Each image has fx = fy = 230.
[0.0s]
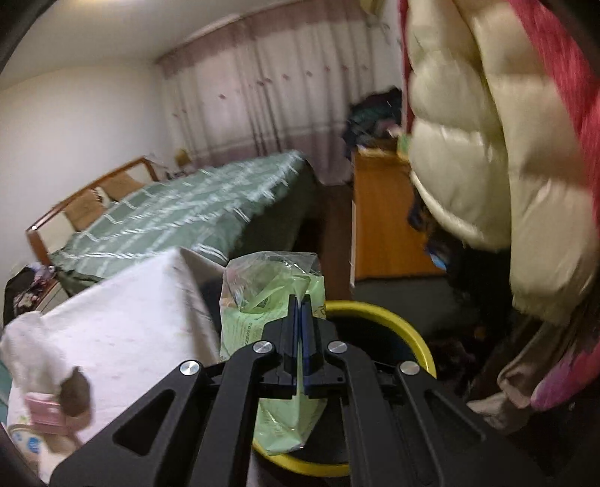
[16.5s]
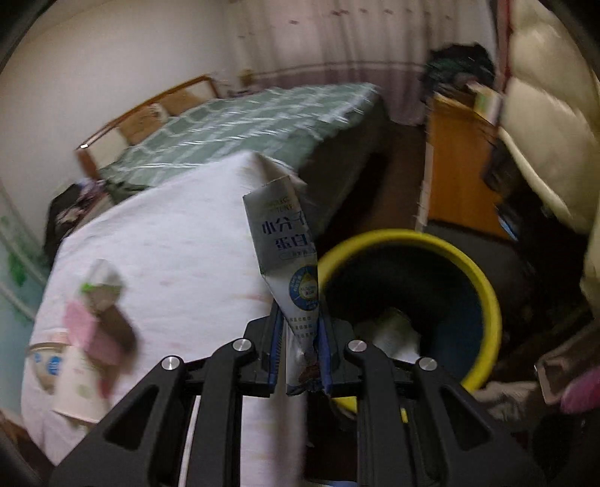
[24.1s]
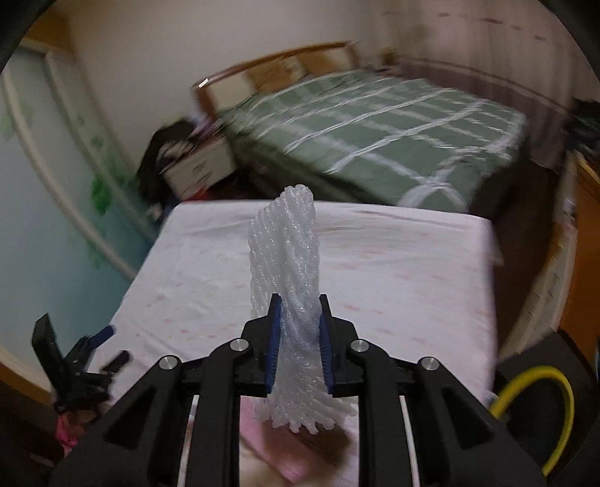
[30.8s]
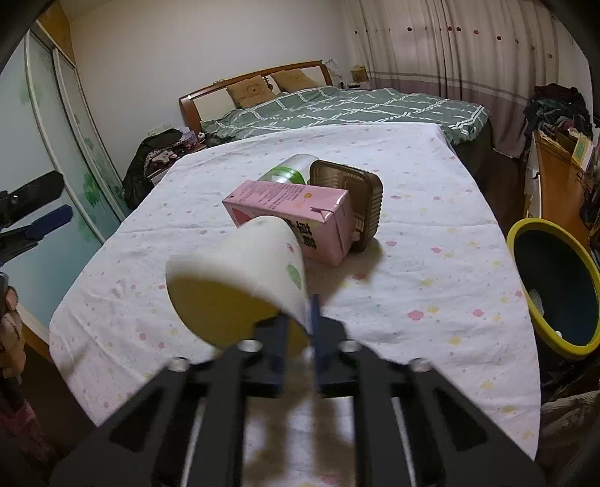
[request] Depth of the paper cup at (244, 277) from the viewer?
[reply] 9 centimeters
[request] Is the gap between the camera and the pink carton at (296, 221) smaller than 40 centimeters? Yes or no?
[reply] Yes
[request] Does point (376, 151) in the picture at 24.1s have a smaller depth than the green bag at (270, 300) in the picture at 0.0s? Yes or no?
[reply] No
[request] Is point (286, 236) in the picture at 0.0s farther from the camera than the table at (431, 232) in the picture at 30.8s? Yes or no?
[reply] Yes
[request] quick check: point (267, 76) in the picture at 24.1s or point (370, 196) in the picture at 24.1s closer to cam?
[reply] Point (370, 196) in the picture at 24.1s
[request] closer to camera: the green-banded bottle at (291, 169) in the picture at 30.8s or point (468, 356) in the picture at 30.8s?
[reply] Point (468, 356) in the picture at 30.8s
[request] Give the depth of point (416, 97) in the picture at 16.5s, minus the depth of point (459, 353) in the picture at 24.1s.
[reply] 177 centimeters
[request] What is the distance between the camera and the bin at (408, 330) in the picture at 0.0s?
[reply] 26 centimeters
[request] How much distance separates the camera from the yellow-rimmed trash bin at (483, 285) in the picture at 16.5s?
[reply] 22 centimeters
